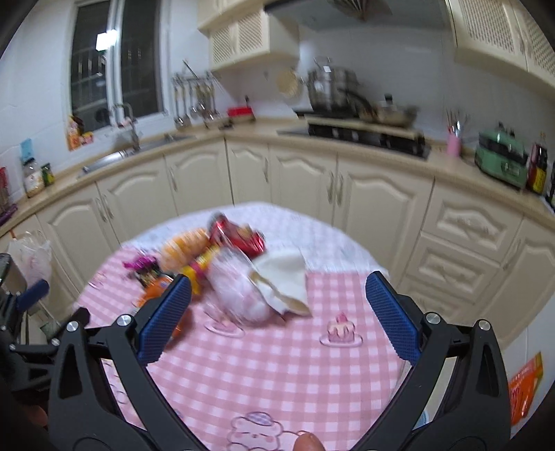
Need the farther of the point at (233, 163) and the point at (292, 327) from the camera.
The point at (233, 163).
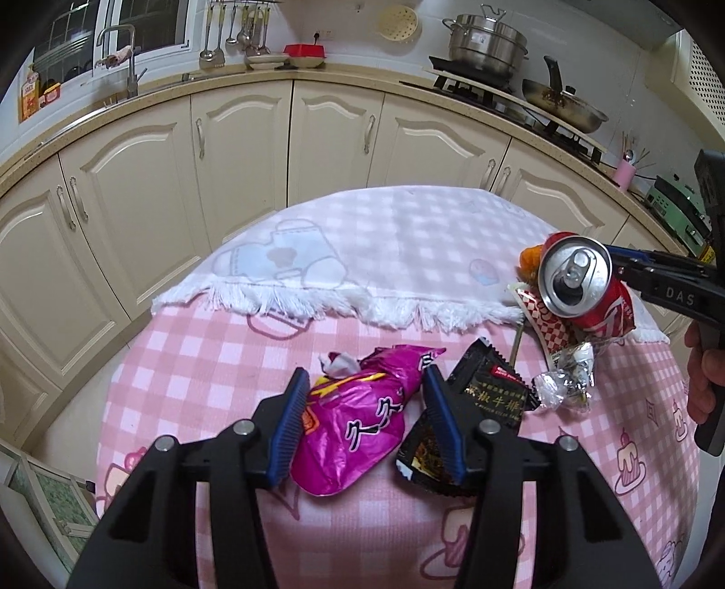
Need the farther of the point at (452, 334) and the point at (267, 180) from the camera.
The point at (267, 180).
